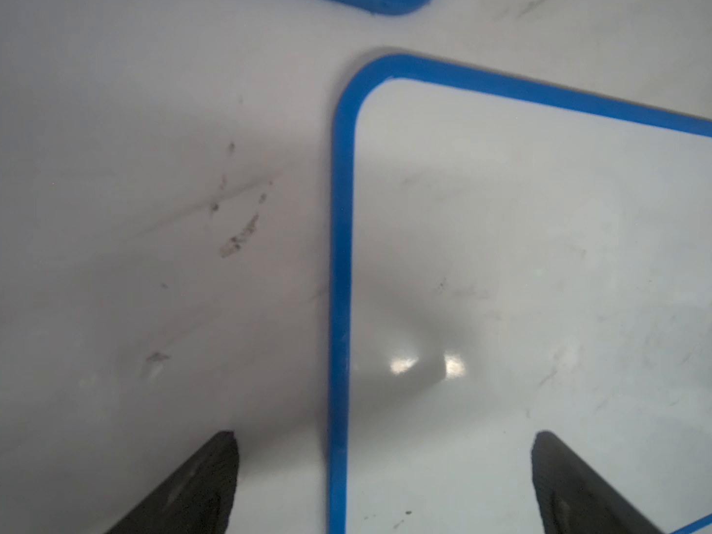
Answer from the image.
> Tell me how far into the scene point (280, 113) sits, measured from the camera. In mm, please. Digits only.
87
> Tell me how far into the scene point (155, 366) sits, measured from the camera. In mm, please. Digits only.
92
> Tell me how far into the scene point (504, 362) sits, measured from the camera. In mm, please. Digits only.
121
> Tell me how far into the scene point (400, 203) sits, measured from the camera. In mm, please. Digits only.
99
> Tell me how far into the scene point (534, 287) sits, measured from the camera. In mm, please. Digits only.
117
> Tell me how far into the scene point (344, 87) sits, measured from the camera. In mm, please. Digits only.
89
